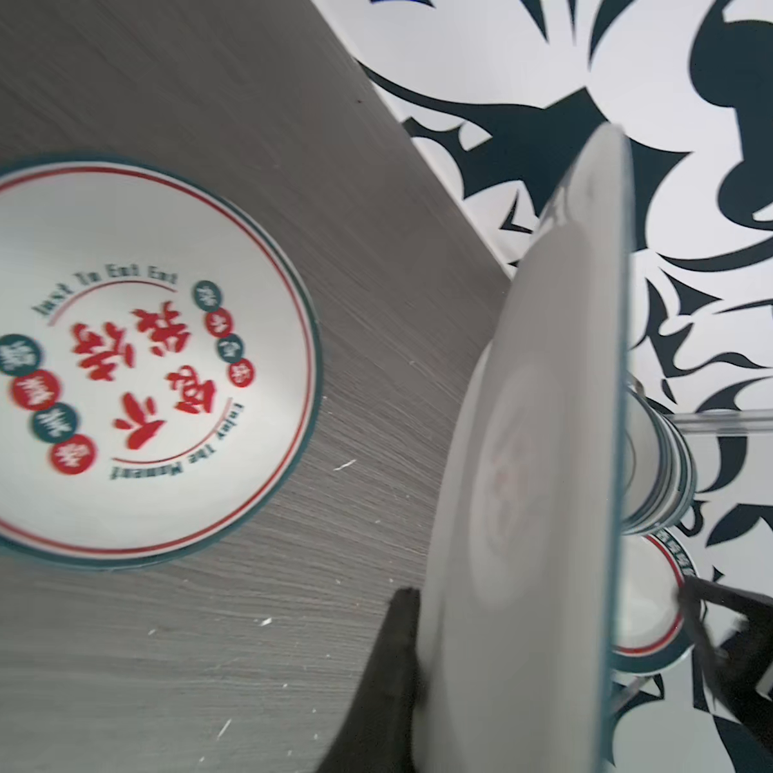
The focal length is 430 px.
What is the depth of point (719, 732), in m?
0.680
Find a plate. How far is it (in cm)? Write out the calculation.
Location: (97, 377)
Endpoints: (47, 557), (144, 167)
Size in the image = √((144 - 47)² + (557 - 167)²) = 402 px
True size ≈ 18.7 cm
Depth = focal length · true size / size in the image = 430 · 18.7 / 402 = 20.0 cm
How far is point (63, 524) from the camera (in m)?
0.200
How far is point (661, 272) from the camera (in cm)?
61.5
